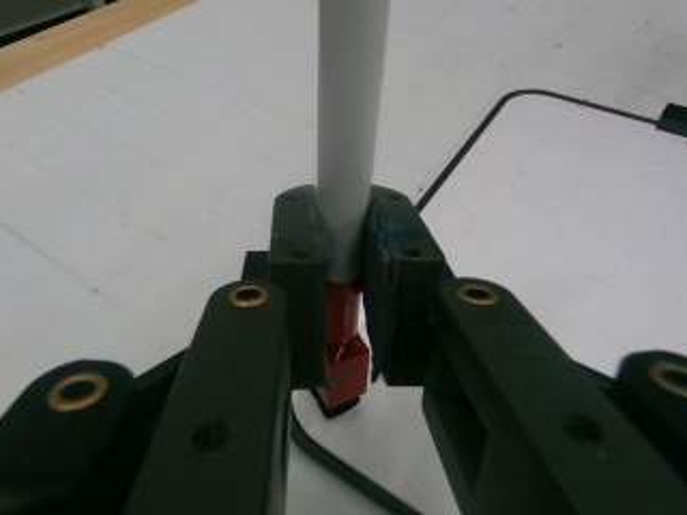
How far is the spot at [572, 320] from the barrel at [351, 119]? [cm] Roughly 10 cm
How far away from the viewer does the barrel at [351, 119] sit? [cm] Roughly 8 cm
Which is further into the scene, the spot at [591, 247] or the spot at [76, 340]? The spot at [591, 247]
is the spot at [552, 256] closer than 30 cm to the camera Yes
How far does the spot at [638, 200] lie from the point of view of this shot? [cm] Roughly 18 cm
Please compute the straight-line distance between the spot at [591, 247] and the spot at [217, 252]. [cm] Roughly 13 cm
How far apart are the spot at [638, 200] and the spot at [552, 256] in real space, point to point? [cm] Roughly 5 cm
